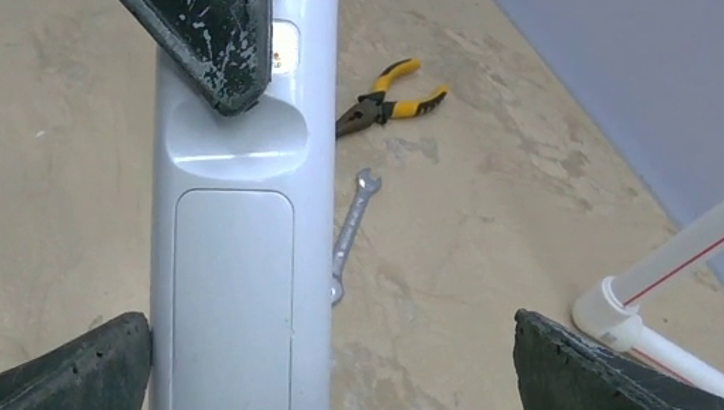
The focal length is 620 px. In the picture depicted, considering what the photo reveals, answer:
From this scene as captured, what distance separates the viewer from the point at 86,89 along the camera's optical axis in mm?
449

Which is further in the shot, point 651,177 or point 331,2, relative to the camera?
point 651,177

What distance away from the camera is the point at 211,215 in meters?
0.14

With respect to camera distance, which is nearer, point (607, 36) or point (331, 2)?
point (331, 2)

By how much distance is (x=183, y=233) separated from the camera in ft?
0.46

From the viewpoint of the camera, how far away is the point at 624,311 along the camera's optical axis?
461 millimetres

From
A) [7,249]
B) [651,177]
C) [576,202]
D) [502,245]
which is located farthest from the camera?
[651,177]

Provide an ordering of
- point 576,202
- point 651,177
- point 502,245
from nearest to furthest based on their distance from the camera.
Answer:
point 502,245, point 576,202, point 651,177

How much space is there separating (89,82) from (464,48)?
0.40m

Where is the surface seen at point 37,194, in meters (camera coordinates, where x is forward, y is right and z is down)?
(0.384, -0.208, -0.007)

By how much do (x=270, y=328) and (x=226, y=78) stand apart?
57mm

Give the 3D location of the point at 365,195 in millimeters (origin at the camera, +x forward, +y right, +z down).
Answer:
(492, 2, -7)

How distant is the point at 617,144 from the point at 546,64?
5.07 inches

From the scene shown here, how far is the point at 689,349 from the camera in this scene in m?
0.54

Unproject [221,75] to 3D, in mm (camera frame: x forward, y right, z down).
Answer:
(133, -31, -28)

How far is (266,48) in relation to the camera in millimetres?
135

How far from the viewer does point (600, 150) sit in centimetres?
67.3

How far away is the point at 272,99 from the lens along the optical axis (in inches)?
5.60

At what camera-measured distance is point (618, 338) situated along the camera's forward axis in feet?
1.57

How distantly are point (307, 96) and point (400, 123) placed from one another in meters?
0.43

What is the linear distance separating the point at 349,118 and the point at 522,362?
0.41 m

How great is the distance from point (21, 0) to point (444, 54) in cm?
40.3

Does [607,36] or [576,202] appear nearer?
[576,202]
